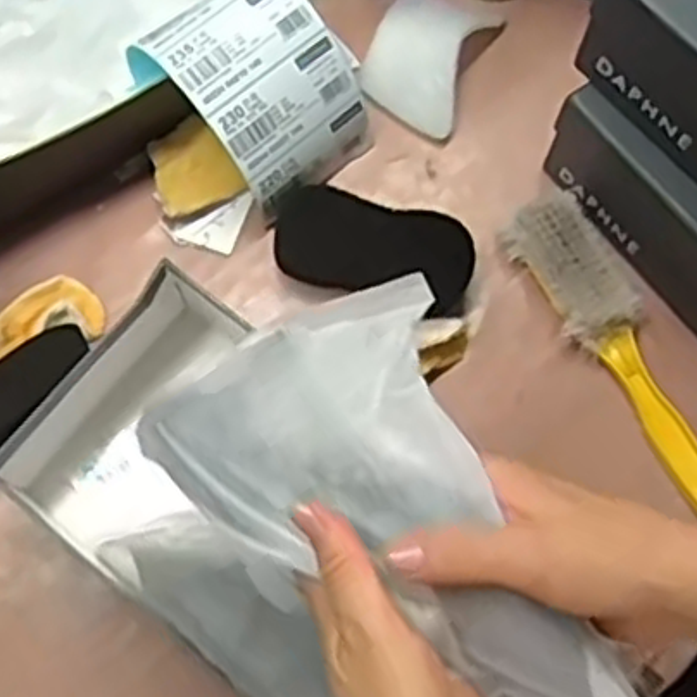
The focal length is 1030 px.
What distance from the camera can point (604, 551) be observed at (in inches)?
16.08

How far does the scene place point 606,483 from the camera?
66.8 cm

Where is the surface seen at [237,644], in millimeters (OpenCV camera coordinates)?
(-58, 149, 549)

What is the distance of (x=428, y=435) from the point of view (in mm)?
437

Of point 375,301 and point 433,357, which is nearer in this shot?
point 375,301

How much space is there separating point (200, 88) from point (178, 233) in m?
0.109

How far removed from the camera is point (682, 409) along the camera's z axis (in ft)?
2.190

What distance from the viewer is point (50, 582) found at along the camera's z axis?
2.006 feet

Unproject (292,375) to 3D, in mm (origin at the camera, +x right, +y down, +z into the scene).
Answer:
(-26, 11, 469)

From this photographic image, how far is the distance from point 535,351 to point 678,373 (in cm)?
8.9

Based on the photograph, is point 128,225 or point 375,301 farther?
point 128,225

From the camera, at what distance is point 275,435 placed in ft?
1.494

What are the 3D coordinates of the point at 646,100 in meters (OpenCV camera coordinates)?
(0.172, -0.143, 0.590)

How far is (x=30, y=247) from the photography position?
0.688m

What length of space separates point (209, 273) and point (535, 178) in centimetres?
23.3

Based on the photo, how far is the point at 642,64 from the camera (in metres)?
0.571

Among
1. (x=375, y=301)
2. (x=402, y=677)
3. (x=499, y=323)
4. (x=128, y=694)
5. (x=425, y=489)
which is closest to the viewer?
(x=402, y=677)

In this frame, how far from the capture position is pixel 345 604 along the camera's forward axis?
0.405m

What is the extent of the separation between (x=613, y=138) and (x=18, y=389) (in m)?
0.396

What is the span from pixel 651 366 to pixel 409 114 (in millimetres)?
231

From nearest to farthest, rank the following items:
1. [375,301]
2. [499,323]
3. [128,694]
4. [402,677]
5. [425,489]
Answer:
[402,677] → [425,489] → [375,301] → [128,694] → [499,323]

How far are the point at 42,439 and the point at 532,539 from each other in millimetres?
334

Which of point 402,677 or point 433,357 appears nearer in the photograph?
point 402,677
